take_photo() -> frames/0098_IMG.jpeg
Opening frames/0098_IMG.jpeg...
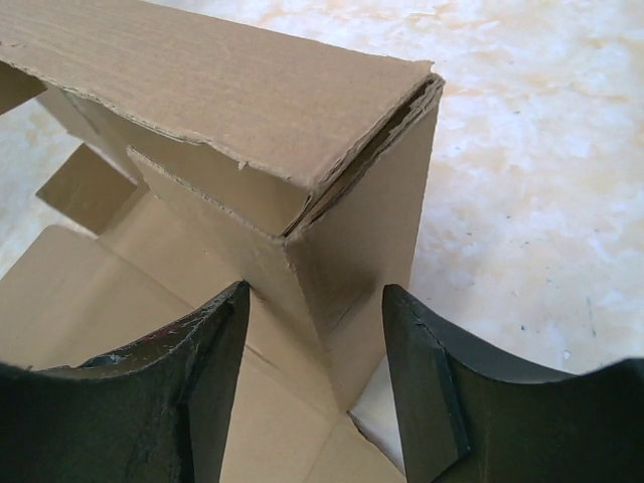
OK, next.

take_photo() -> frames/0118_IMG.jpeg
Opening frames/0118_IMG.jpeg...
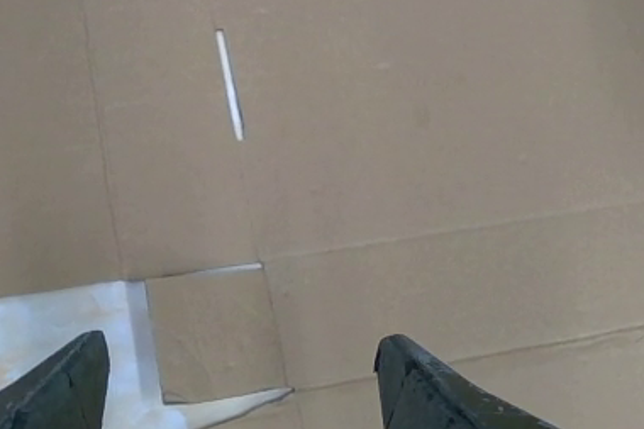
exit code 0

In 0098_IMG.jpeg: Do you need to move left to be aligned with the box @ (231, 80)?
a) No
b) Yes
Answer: b)
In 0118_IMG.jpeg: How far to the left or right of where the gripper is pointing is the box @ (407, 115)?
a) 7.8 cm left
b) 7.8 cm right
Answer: b)
